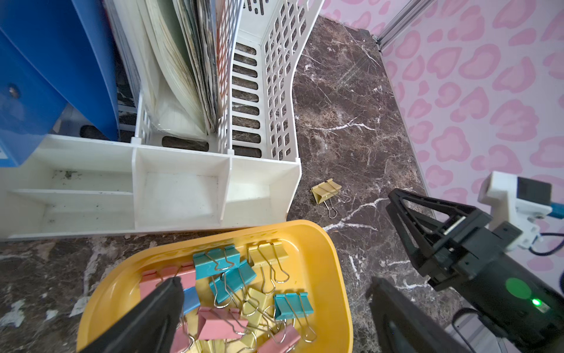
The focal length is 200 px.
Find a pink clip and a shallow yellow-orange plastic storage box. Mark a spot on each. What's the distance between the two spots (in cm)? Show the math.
Pink clip: at (222, 327), depth ≈ 20.0 cm
Shallow yellow-orange plastic storage box: at (312, 266), depth ≈ 28.0 cm
Offset in the image plane ≈ 10.9 cm
Depth offset = 28.0 − 20.0 = 8.0 cm
Distance = √(offset in the image plane² + depth offset²) = √(10.9² + 8.0²) = 13.5 cm
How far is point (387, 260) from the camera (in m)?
0.371
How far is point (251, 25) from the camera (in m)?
0.339
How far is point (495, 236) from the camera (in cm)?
18.6
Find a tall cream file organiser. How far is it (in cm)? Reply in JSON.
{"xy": [212, 194], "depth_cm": 24.1}
